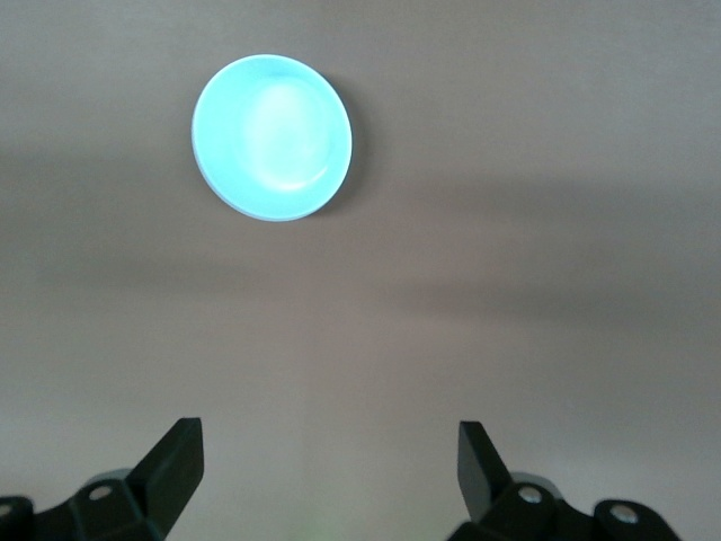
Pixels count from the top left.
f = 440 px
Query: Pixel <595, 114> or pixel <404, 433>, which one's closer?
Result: pixel <595, 114>
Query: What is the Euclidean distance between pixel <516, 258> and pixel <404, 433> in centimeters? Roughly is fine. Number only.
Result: 23
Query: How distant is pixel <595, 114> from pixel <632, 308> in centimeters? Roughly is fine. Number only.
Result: 19
